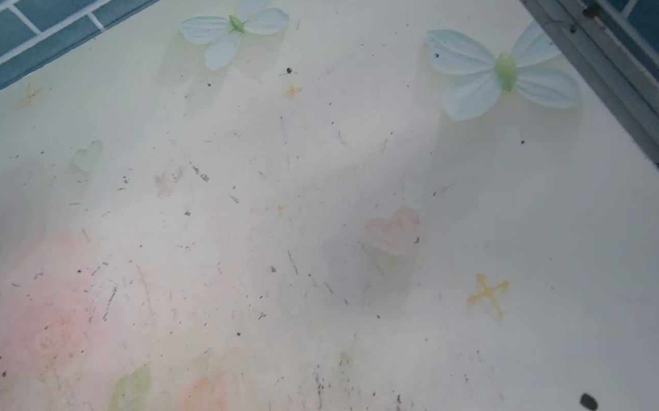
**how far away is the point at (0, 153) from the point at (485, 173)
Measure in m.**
0.475

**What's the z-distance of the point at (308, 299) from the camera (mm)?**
236

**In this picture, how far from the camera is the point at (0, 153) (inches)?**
13.7

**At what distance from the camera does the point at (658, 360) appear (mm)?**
197

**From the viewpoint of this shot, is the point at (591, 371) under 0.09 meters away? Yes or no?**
No

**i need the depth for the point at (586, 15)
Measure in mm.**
339

